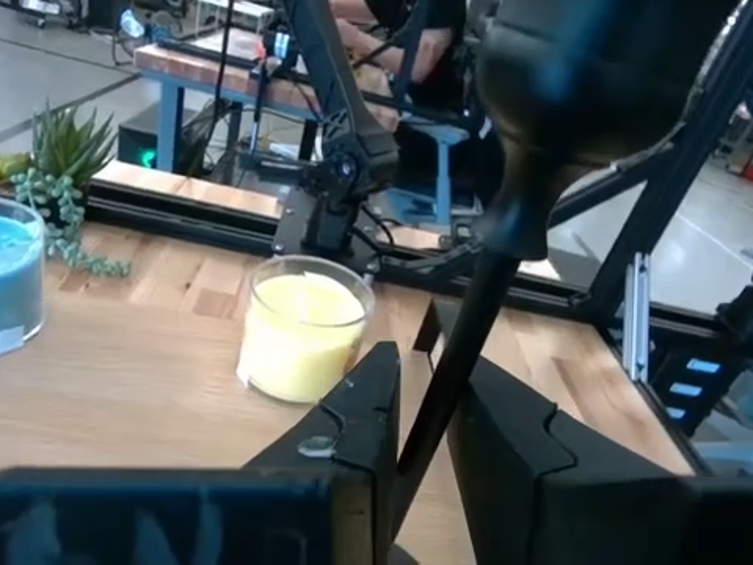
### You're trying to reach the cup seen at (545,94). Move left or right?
right

